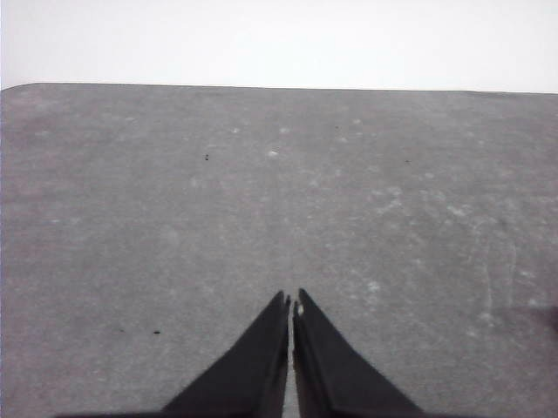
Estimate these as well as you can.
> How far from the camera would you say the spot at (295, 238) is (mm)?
Looks like 337 mm.
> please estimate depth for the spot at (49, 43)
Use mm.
Roughly 631 mm.
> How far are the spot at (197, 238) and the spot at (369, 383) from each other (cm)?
The distance is about 27.3 cm.
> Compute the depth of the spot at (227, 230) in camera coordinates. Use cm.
I'd say 34.3 cm.
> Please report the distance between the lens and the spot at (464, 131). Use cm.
About 56.4 cm from the camera.
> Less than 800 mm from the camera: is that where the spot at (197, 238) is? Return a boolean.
true
